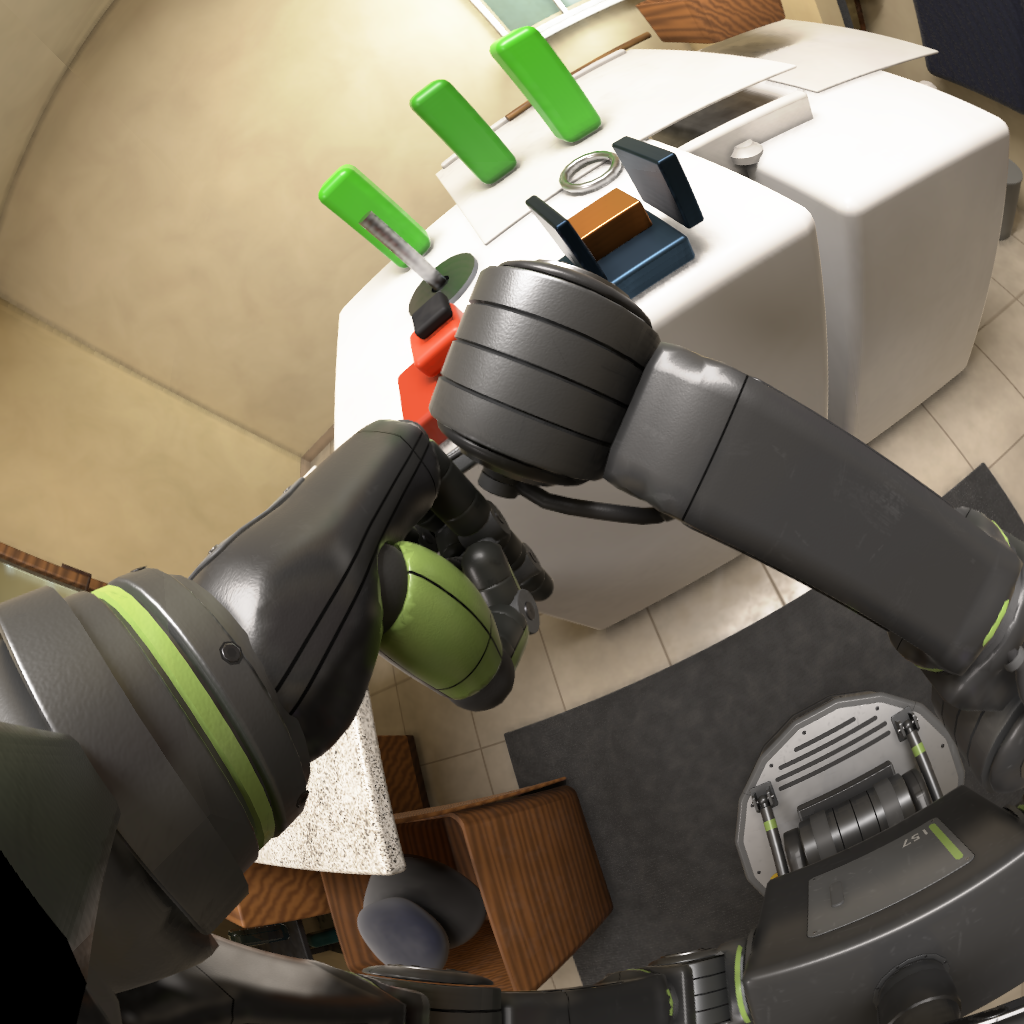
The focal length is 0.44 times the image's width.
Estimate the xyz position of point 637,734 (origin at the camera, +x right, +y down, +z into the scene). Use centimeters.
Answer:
(35.2, 62.4, 111.3)

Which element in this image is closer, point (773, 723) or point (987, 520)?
point (987, 520)

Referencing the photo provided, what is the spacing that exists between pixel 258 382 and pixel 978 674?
9.405 feet

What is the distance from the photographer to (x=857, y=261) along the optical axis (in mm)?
478

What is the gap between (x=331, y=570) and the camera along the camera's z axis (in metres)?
0.08

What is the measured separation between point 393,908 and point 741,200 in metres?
1.36

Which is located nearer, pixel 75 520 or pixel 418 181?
pixel 75 520

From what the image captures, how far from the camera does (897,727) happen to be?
0.56 metres

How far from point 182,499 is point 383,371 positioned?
1.91 m

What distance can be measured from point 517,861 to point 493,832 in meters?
0.10

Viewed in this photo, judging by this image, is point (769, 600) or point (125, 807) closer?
point (125, 807)

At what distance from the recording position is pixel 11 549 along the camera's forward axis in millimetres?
928

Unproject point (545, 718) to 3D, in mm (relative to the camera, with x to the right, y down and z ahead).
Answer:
(106, 655, 1310)

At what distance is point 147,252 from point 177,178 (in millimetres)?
415

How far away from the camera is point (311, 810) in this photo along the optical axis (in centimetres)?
56.9

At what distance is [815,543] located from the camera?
0.11 meters

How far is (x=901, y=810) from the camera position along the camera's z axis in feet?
1.42

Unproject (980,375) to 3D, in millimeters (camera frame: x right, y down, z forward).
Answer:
(1450, -423, 782)

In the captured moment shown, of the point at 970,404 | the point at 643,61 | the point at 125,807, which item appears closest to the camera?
the point at 125,807

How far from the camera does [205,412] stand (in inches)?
88.77

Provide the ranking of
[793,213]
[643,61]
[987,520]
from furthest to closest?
[643,61], [793,213], [987,520]

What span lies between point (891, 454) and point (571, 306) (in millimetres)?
1356

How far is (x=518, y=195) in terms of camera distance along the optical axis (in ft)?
2.21
